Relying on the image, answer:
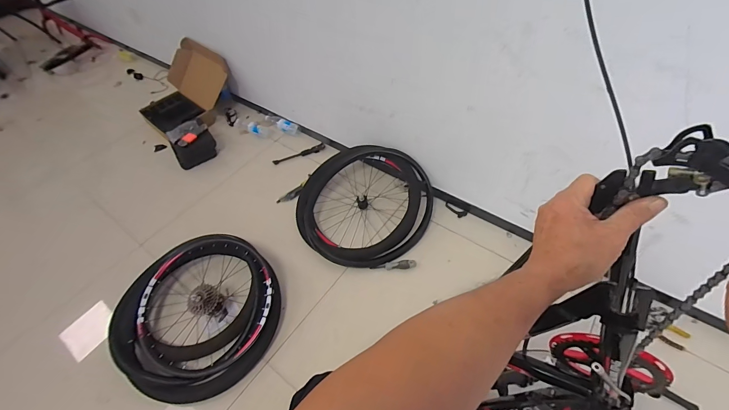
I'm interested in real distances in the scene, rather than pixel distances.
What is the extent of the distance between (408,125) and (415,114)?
0.198ft

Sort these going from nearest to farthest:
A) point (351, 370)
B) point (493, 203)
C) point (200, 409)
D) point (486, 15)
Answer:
point (351, 370) < point (486, 15) < point (200, 409) < point (493, 203)

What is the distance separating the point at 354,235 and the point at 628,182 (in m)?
1.100

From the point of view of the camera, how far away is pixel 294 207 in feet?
4.936

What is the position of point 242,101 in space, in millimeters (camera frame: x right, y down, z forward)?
(-731, -618, 2015)

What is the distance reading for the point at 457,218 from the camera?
4.651ft

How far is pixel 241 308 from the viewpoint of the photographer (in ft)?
4.011

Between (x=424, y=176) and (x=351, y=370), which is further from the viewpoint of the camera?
(x=424, y=176)

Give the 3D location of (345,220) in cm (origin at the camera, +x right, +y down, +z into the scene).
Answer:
(-7.8, 6.5, 141.2)

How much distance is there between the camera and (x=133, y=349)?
42.85 inches

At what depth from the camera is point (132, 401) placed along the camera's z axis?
41.27 inches

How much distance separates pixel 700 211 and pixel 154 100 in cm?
253.4

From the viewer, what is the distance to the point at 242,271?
4.076ft

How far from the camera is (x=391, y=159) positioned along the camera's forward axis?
149.6 cm

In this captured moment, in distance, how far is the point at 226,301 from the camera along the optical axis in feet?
3.921

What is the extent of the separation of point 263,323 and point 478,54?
108.9 centimetres

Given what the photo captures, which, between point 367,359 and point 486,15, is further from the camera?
point 486,15

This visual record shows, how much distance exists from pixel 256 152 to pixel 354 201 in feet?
2.260

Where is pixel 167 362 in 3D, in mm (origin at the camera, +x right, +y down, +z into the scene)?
(-632, 503, 1078)

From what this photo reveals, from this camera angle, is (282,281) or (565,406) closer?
(565,406)

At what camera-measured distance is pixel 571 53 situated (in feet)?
2.643

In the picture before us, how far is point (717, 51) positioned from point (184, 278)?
5.527 ft

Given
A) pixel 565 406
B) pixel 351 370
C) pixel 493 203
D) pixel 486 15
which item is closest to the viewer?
pixel 351 370
